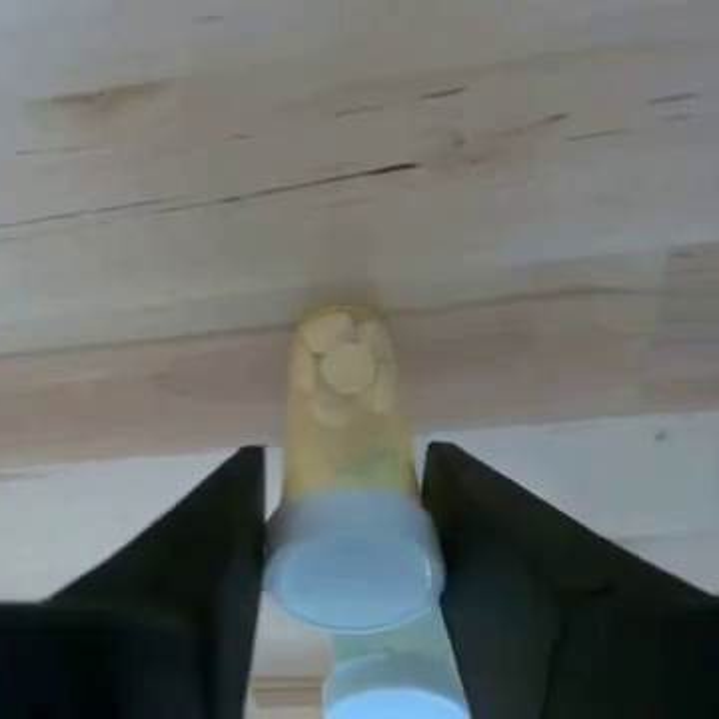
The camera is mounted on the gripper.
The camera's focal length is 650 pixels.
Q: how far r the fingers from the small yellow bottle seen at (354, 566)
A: Roughly 2.2 cm.
